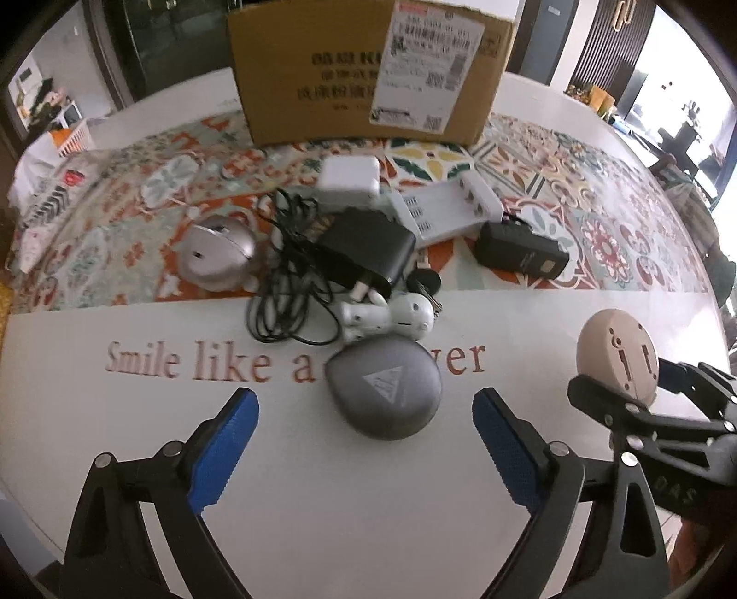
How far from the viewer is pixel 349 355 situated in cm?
13.8

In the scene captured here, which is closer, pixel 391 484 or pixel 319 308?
pixel 391 484

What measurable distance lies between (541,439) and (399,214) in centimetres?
16.0

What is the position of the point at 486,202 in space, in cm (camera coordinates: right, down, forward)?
(8.5, -7.8, 17.5)

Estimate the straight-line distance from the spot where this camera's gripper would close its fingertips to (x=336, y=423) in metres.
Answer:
0.035

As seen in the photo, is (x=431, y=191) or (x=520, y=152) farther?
(x=520, y=152)

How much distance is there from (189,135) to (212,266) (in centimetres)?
26.9

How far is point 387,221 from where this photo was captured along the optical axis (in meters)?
0.169

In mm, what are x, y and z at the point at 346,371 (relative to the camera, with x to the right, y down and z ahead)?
(-9, 28, 134)

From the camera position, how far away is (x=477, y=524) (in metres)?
0.125

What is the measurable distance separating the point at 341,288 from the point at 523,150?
0.954 ft

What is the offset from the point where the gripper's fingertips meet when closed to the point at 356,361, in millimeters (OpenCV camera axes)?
(-4, -12, 5)

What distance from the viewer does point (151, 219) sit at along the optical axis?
0.204 metres

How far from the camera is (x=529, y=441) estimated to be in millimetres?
71

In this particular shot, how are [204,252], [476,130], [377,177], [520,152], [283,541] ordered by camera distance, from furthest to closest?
[520,152]
[476,130]
[377,177]
[204,252]
[283,541]

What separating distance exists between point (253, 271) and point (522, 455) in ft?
0.601

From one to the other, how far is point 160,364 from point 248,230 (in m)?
0.110

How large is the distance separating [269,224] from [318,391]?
0.129m

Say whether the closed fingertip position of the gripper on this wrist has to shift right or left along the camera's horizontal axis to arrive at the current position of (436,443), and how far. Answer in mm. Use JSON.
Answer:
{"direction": "right", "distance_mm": 41}

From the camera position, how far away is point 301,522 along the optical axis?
124mm

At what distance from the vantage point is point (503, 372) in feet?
0.529

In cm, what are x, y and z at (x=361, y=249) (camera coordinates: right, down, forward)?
(-0.2, -3.6, 15.8)

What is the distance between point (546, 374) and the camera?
0.161 m

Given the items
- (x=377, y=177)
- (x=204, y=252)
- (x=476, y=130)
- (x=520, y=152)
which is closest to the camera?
(x=204, y=252)

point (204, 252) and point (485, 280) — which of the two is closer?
point (204, 252)

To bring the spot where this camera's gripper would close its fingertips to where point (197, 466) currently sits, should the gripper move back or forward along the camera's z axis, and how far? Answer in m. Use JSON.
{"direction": "back", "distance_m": 0.069}

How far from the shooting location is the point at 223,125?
0.269m
